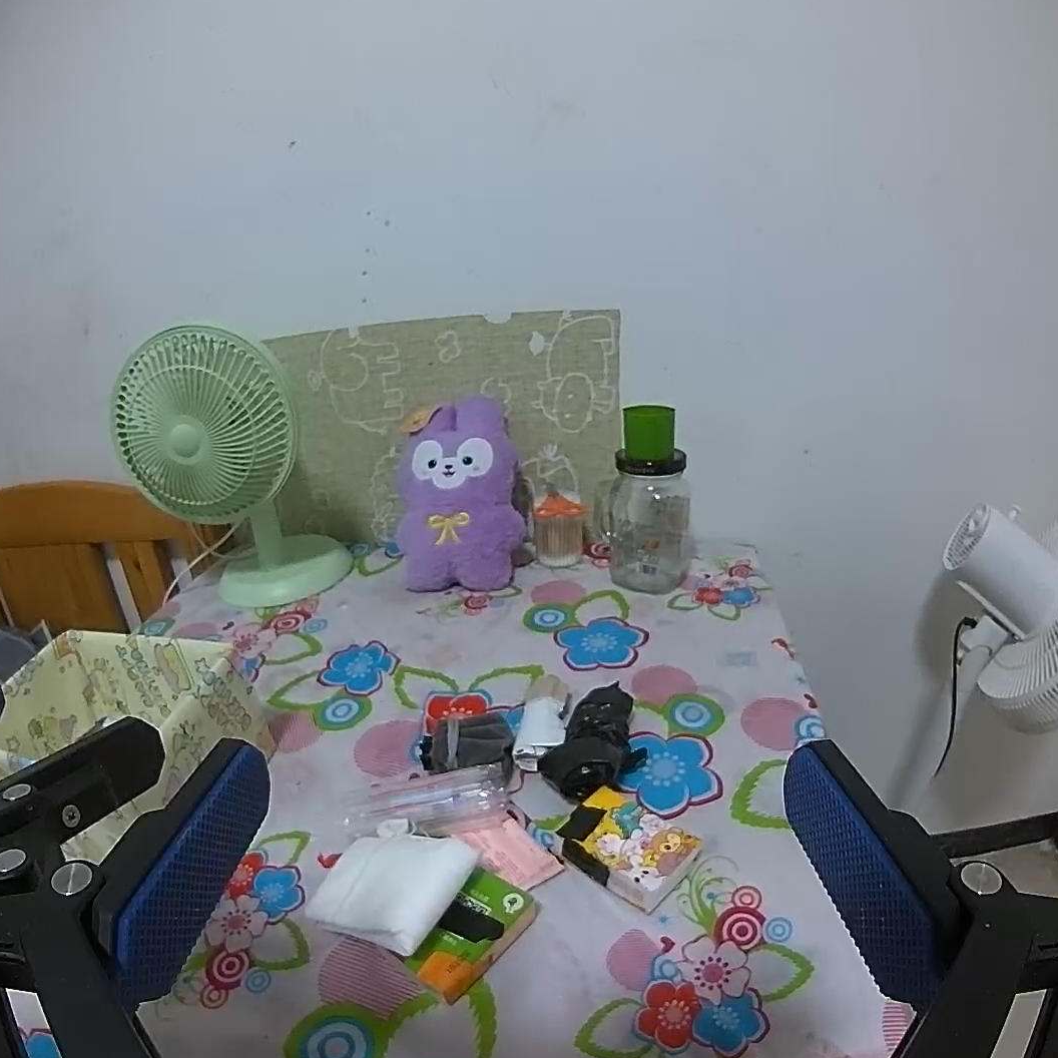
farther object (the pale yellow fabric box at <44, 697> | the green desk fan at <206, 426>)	the green desk fan
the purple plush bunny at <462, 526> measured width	123 mm
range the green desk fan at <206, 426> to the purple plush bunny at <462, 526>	282 mm
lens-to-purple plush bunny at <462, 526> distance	640 mm
